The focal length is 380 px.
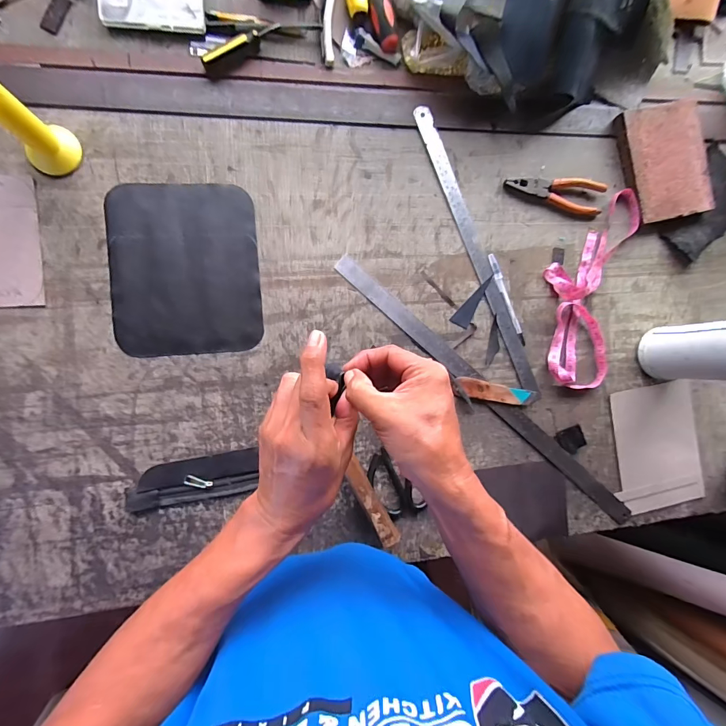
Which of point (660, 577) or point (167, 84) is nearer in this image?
point (167, 84)

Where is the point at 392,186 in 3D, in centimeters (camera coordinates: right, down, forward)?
(4.5, -26.5, 56.6)

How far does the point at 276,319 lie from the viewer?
0.536m

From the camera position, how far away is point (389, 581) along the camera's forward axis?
1.150ft

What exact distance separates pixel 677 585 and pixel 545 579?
60.51 inches

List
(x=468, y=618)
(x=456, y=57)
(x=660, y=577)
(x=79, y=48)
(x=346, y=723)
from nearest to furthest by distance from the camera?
(x=346, y=723) < (x=468, y=618) < (x=79, y=48) < (x=456, y=57) < (x=660, y=577)

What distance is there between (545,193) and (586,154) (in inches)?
4.91

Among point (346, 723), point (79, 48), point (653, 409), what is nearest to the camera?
point (346, 723)

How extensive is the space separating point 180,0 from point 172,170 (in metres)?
0.224

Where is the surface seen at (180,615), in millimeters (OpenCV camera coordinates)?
(-132, 181, 271)

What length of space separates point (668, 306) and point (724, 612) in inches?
46.65

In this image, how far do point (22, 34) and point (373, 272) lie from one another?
54.0cm

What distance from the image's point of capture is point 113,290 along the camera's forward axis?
19.69 inches

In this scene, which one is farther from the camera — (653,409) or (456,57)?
(653,409)

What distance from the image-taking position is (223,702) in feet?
0.804

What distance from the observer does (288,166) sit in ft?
1.746

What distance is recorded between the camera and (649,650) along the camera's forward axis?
1.500 meters

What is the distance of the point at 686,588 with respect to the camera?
1.296m

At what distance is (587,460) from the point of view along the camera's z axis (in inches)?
24.85

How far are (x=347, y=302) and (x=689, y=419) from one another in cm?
63.1

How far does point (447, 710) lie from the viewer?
0.227 metres

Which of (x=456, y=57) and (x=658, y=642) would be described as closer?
(x=456, y=57)

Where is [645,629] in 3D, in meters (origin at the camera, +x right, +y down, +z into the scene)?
(1.116, 1.052, 1.488)
